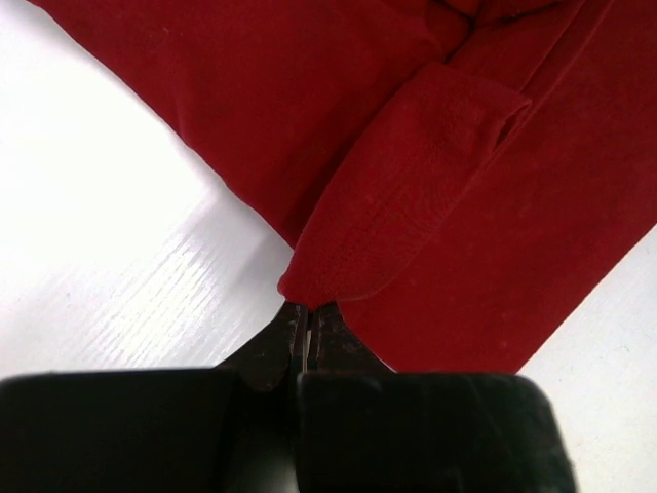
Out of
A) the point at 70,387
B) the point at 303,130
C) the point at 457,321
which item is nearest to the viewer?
the point at 70,387

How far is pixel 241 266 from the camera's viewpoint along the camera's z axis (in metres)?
0.198

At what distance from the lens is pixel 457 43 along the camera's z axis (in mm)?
184

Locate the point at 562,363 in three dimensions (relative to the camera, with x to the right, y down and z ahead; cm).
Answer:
(14.4, 6.9, 24.9)

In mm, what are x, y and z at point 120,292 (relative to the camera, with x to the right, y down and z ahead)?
(-100, 19, 189)

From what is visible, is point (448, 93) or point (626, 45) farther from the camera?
point (626, 45)

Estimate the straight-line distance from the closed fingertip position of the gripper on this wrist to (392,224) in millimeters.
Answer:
40

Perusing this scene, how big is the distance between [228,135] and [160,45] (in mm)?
44

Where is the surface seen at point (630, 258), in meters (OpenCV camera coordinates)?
(0.185, 0.004, 0.245)

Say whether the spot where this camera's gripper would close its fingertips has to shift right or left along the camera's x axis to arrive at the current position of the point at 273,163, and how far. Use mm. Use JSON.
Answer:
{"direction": "left", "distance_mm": 20}

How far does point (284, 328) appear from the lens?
4.01 inches

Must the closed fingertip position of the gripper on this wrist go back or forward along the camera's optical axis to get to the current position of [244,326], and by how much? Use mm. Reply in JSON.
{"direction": "forward", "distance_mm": 54}

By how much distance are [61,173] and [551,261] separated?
23.8cm

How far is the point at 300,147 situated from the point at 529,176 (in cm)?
11.2

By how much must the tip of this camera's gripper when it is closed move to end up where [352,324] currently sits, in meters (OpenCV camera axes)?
(0.016, 0.019, 0.048)

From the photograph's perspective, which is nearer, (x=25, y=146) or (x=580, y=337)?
(x=25, y=146)

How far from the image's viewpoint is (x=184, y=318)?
0.647 ft

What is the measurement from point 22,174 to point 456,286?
20.6cm

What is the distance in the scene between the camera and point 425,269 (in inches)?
7.83

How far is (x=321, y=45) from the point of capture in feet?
0.566

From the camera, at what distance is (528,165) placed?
0.194 metres

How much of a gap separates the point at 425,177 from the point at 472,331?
0.092 m

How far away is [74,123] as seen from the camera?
17.3 cm

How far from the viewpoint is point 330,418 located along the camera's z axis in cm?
3.1

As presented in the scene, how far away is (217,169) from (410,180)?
85 millimetres

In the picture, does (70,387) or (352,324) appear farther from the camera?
(352,324)

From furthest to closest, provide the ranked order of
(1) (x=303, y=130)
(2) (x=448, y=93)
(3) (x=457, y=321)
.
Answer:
(3) (x=457, y=321) > (1) (x=303, y=130) > (2) (x=448, y=93)
